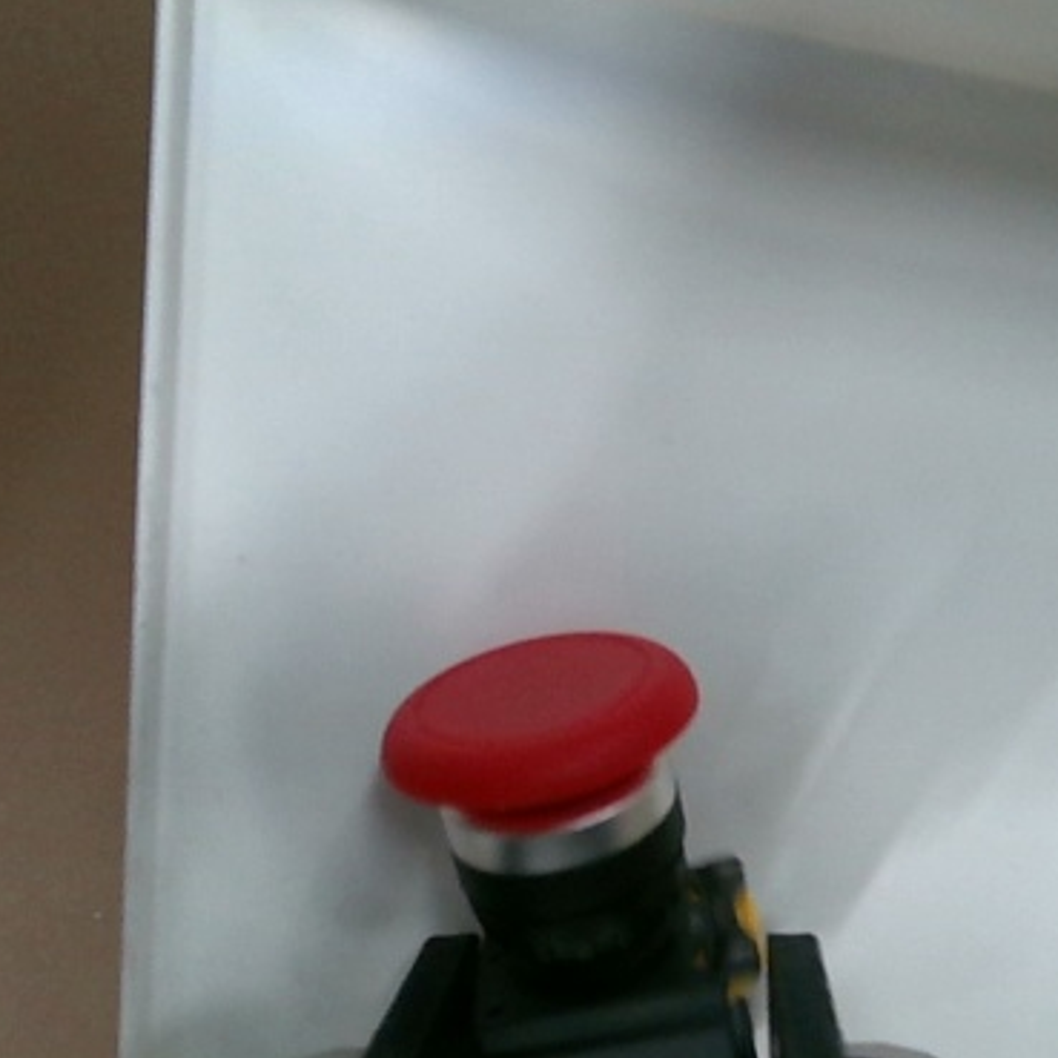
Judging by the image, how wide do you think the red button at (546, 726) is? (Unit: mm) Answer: 38 mm
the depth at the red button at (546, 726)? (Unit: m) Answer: 0.131 m
